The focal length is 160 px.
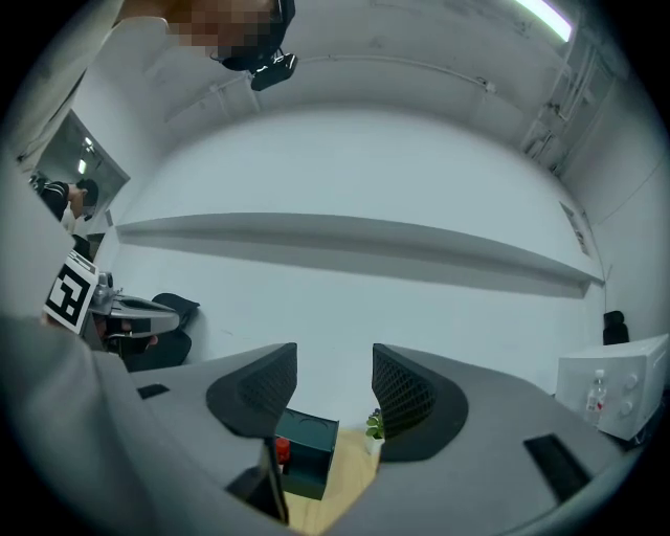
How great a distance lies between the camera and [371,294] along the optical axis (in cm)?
61.9

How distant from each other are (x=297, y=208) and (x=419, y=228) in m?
0.483

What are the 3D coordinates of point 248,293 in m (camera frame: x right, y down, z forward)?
(-0.389, 0.120, 0.655)

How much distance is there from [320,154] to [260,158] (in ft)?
1.262

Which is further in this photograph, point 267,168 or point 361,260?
point 267,168

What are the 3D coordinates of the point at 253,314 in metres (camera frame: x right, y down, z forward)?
(-0.347, 0.203, 0.618)

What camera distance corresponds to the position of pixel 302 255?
70.9cm

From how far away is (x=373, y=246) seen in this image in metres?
0.701

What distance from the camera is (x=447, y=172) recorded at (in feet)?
2.224

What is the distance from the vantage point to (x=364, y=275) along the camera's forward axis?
0.651 meters

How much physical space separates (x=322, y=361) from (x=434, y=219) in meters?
0.692

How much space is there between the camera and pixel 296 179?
683 mm

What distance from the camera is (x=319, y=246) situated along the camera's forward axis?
28.38 inches

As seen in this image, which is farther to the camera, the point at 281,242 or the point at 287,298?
the point at 281,242

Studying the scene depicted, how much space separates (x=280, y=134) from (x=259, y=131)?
1.013 ft

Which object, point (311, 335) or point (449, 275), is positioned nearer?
point (311, 335)

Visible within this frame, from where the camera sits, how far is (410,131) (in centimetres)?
88.4

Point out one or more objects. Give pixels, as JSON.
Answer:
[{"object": "box", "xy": [312, 453]}]
